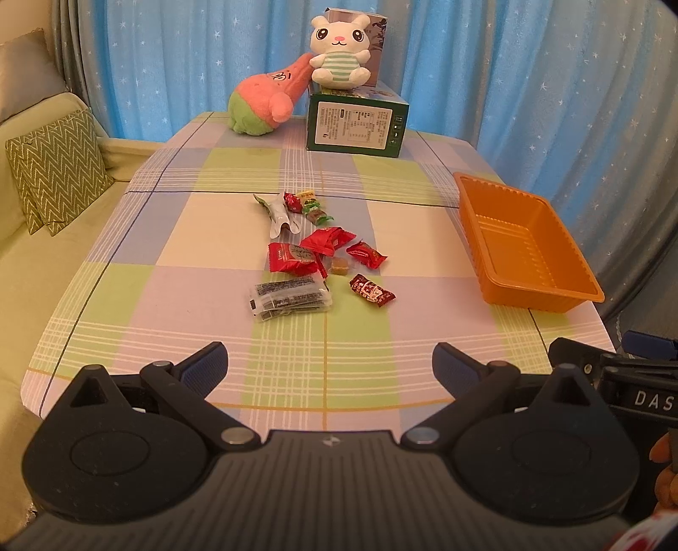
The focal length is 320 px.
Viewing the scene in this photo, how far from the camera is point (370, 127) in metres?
0.610

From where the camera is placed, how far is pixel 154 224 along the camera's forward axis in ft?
1.392

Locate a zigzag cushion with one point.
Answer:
[55, 170]

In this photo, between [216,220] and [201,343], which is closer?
[201,343]

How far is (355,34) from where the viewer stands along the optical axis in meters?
0.517

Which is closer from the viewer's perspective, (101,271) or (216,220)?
(101,271)

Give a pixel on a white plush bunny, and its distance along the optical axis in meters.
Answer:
[339, 55], 0.534 meters

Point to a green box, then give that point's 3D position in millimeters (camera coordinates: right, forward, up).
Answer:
[358, 123], at (57, 602, 297)

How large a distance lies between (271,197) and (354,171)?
0.598ft

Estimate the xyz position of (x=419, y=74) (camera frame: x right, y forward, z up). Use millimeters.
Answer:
(272, 816, 597)

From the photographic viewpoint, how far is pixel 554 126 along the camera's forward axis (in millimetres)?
731

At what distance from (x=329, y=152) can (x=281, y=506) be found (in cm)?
65.8

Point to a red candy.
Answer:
[372, 290]

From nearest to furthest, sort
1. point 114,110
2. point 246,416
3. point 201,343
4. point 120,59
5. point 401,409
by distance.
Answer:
point 246,416 < point 401,409 < point 201,343 < point 120,59 < point 114,110

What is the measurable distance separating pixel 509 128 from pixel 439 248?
2.335 ft

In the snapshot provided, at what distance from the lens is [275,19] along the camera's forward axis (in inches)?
29.62

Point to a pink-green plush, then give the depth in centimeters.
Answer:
(267, 106), 60.6 centimeters

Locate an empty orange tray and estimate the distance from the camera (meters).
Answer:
[526,246], 0.498 meters

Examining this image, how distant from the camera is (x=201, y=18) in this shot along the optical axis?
754 mm

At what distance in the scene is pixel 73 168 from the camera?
0.846m

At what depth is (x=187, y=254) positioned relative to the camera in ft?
1.283

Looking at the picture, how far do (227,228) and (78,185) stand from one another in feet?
3.145

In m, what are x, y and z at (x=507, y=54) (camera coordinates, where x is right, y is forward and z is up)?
(0.517, 0.663, 0.628)
